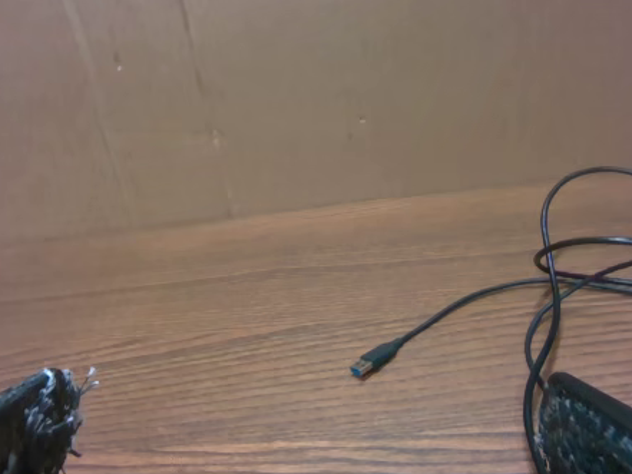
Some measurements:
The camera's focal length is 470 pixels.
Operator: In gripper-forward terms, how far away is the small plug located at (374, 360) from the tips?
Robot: 0.205 m
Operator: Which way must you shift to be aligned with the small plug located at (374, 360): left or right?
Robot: right
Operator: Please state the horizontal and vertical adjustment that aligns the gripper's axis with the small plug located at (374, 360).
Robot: 0.043 m to the right and 0.168 m down
